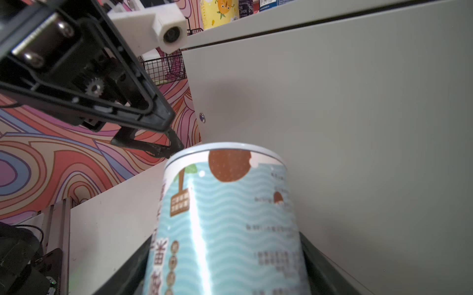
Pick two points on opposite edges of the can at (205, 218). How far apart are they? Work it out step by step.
Real size ≈ 6.1 cm
Endpoints: (157, 218), (295, 218)
Size in the image = 295 − 157 = 138 px
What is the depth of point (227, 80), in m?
0.307
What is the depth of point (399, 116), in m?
0.139
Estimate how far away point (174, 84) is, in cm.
64.5
